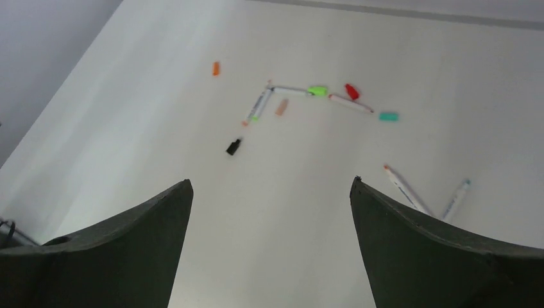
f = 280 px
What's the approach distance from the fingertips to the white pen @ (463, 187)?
Roughly 5.5 inches.
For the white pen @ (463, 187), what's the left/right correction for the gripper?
11.3 inches right.
